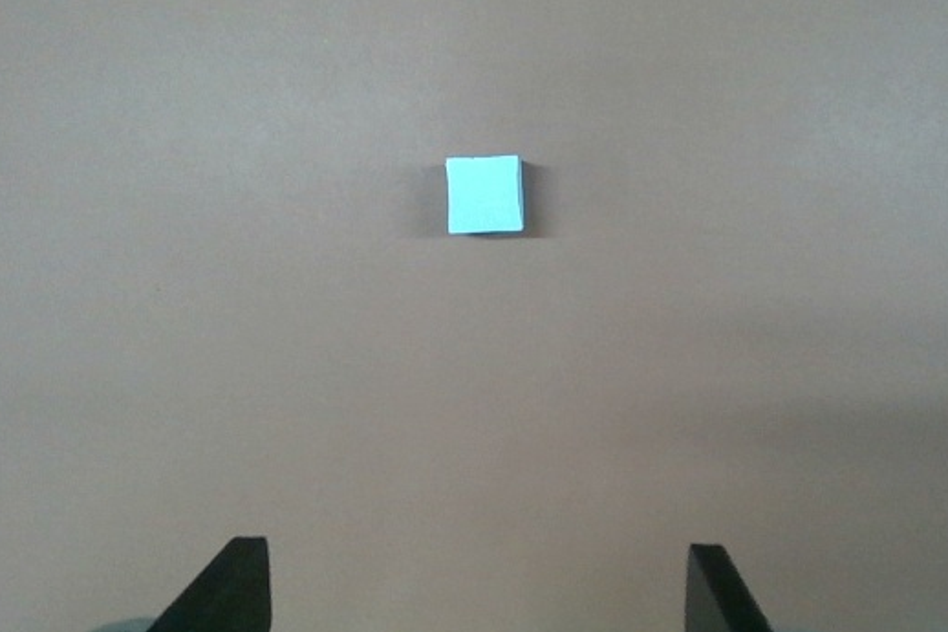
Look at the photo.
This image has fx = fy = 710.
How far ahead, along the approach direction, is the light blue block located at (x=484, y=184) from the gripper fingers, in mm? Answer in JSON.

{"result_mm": 428}

